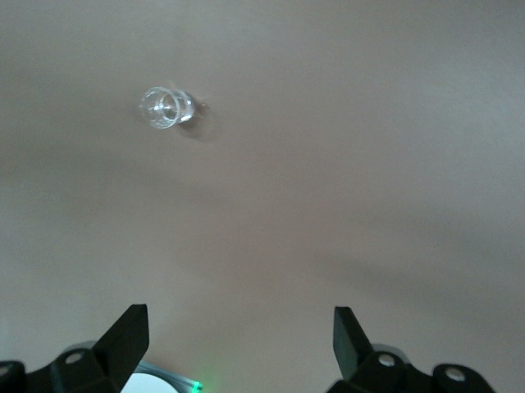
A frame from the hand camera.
The tumbler at (x=165, y=107) is to the right of the end effector, true? Format: JSON
=> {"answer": false}
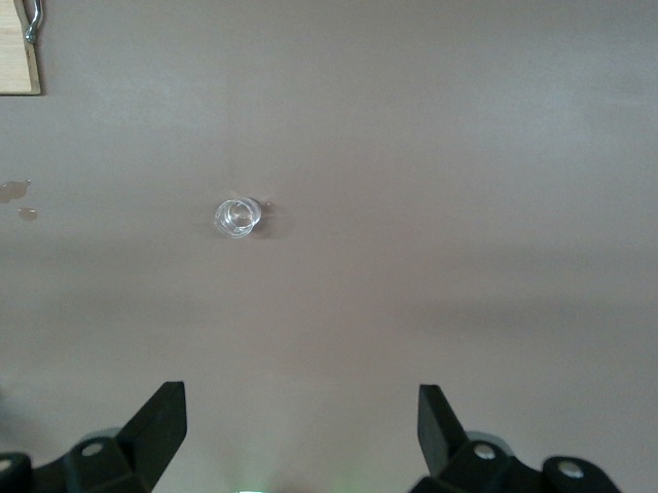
The tumbler is to the right of the end effector, true? Format: JSON
=> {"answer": false}
